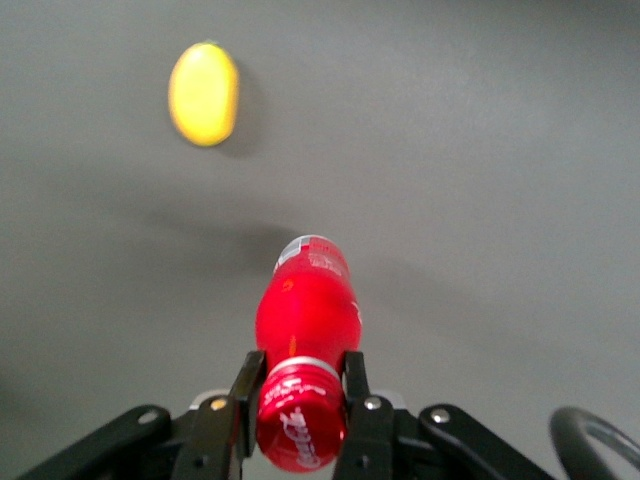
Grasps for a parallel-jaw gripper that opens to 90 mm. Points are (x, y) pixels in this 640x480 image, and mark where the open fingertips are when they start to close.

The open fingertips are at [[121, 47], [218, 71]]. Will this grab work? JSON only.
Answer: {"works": false, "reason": "finger_hits_object"}

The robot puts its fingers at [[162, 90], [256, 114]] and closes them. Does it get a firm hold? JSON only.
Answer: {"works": true}

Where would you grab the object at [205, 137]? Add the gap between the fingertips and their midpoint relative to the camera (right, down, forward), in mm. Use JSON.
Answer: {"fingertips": [[169, 90], [249, 104]], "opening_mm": 73, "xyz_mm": [-104, -130, 349]}

